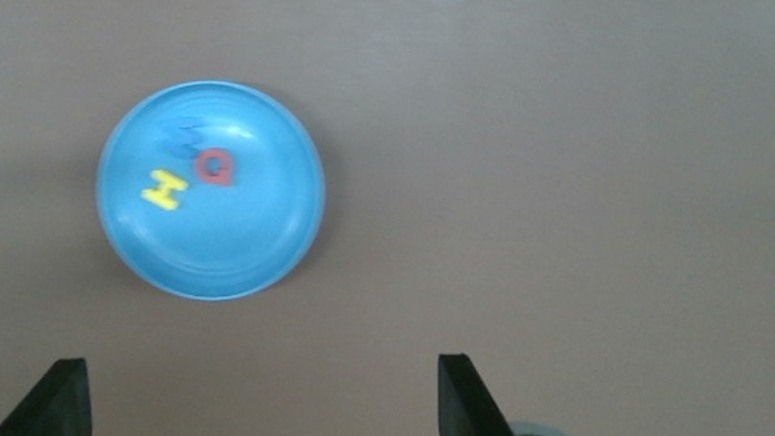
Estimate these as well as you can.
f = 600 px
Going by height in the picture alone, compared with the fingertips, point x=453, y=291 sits higher.
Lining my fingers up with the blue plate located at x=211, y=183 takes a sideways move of 2.8 inches to the left.
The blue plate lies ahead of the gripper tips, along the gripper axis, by 14.9 inches.
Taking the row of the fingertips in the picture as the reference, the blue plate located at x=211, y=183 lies above it.
